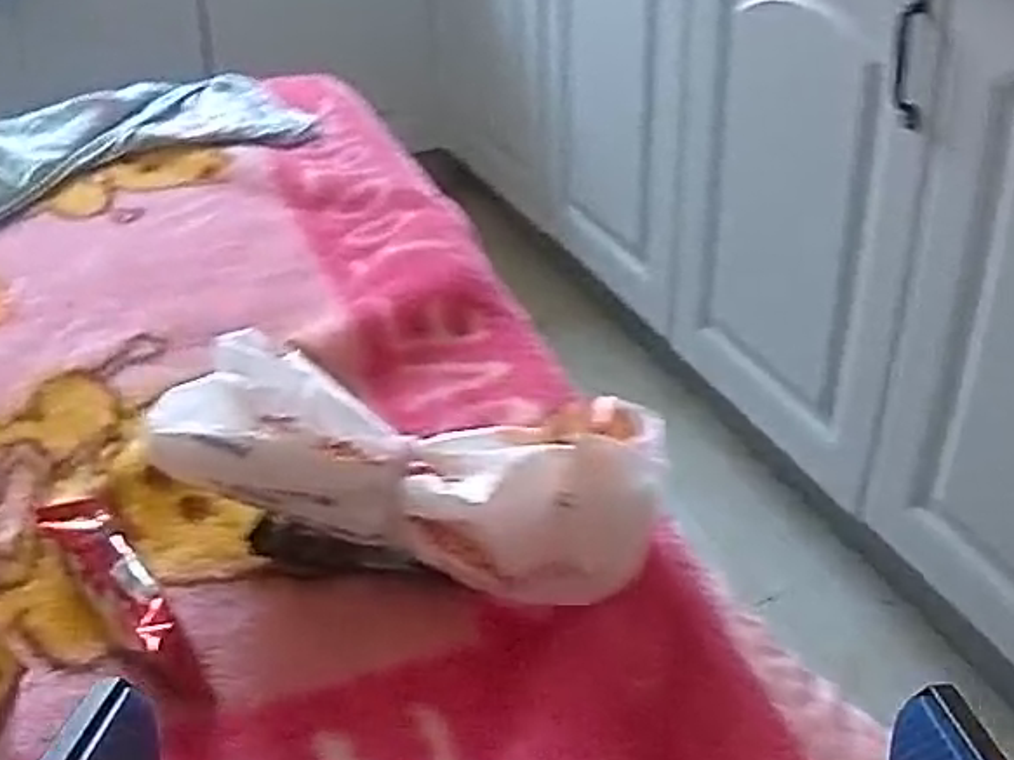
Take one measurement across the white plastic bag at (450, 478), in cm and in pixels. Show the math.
Real span: about 16.8 cm
Opposite edges: (144, 421), (657, 517)
Apparent span = sqrt((657 - 144)^2 + (517 - 421)^2) = 522 px
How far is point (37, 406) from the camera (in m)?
0.448
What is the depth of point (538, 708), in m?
0.303
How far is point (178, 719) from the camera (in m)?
0.306
